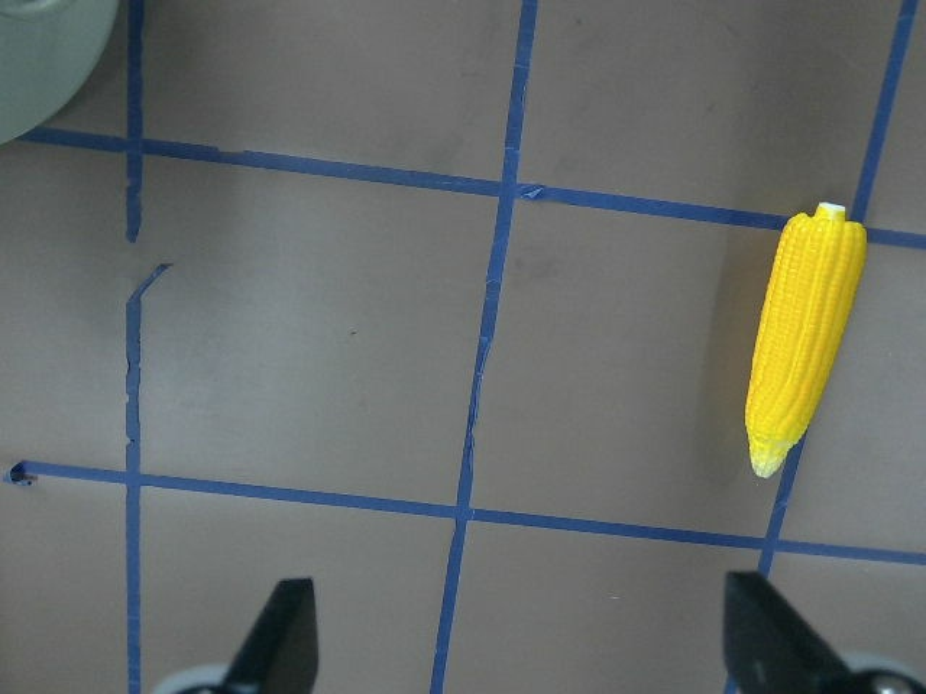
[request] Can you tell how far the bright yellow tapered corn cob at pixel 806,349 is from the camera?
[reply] approx. 16.8 inches
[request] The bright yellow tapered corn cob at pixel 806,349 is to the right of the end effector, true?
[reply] yep
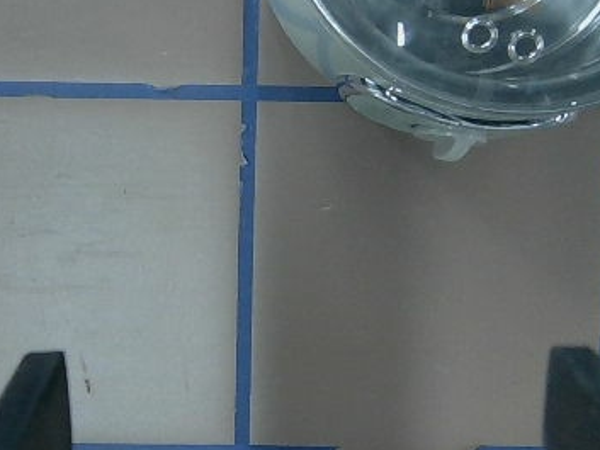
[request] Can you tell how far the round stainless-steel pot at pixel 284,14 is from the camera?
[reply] approx. 16.4 inches
